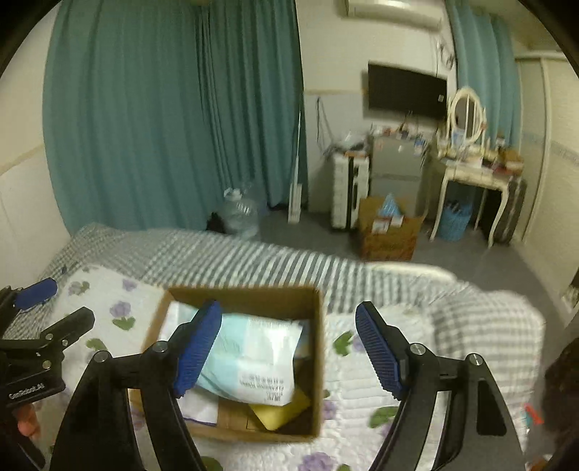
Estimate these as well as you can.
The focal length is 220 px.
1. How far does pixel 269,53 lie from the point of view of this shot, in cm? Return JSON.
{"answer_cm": 147.0}
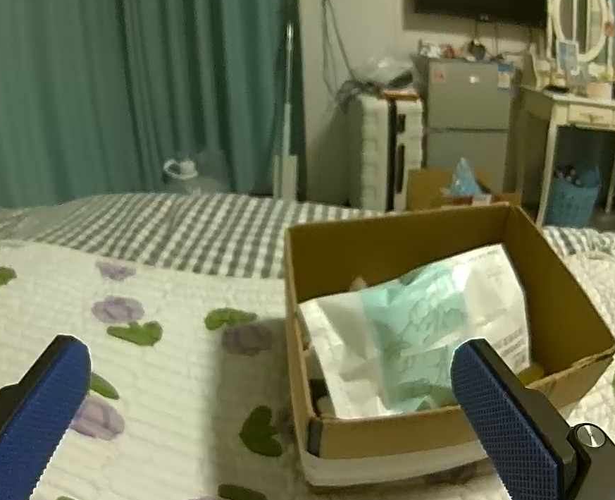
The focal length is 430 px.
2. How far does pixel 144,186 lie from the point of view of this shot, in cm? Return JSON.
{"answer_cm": 223.1}
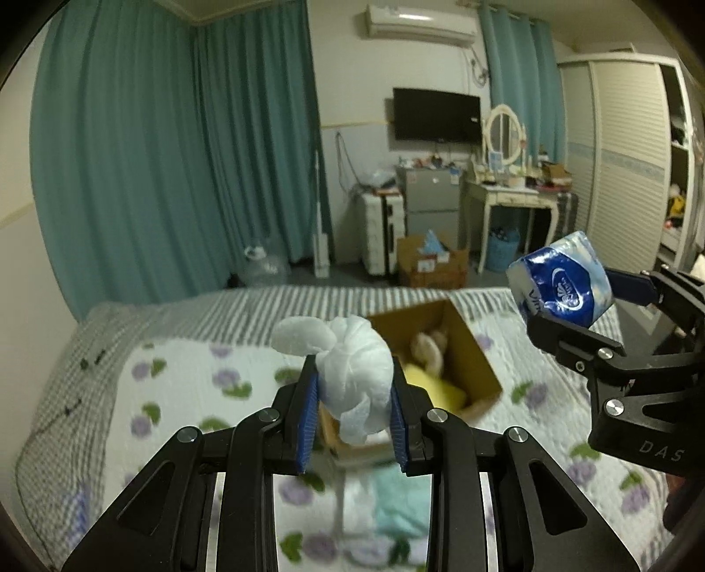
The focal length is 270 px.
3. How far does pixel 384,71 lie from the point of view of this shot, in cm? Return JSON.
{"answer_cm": 151.7}
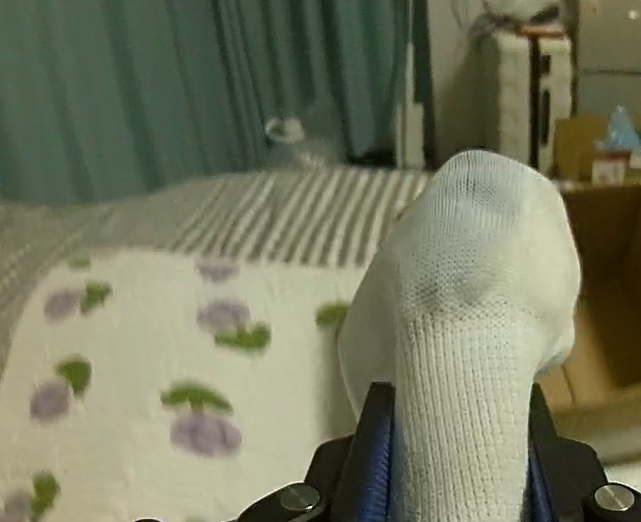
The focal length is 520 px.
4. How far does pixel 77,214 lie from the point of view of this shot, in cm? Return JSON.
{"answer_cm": 78.6}
